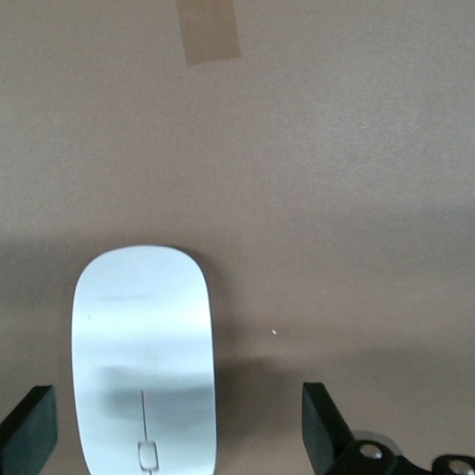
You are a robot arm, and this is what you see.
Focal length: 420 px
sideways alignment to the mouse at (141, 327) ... 1.7 cm left.
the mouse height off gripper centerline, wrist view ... 2.4 cm up.
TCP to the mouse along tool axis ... 0.8 cm.
